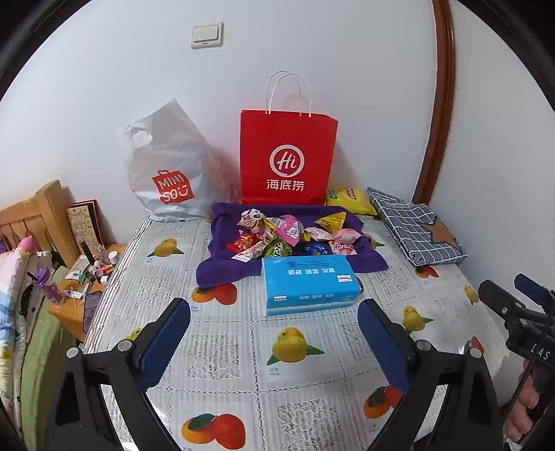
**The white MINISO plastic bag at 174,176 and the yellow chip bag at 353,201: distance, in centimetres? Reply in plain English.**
They're about 50 centimetres apart.

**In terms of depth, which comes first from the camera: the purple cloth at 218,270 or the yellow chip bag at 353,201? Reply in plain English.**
The purple cloth is nearer the lens.

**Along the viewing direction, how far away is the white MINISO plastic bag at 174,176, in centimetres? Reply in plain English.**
The white MINISO plastic bag at 174,176 sits about 44 centimetres away.

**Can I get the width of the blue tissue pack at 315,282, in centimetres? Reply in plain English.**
9 centimetres or so.

